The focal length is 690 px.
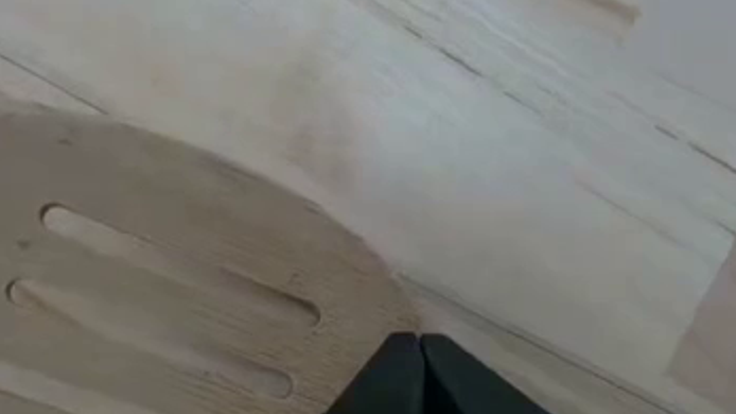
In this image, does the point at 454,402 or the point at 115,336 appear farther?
the point at 115,336

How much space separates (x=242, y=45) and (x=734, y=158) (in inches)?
3.40

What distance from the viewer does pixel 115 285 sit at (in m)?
0.12

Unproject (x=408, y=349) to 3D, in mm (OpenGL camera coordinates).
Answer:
(5, -20, -94)

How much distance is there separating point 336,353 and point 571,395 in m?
0.04

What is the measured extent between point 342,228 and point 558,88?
44mm

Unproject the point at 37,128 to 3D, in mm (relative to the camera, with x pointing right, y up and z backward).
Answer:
(-62, 15, -128)

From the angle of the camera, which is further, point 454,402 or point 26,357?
point 26,357

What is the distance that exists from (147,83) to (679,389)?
0.11 m

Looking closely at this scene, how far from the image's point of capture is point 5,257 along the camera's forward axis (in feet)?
0.41

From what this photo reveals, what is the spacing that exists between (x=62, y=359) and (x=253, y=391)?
0.116ft

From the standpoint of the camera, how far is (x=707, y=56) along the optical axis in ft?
0.38

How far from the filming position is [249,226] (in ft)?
0.39

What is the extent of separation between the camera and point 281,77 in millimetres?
125

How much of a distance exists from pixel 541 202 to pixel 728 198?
3.0 centimetres

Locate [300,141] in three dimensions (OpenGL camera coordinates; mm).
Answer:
(-12, 11, -123)

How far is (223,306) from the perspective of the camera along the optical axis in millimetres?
119

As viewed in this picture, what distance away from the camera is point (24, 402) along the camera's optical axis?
119 mm

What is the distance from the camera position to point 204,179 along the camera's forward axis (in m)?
0.12

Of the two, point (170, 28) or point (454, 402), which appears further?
point (170, 28)

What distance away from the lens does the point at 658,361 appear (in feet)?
0.36
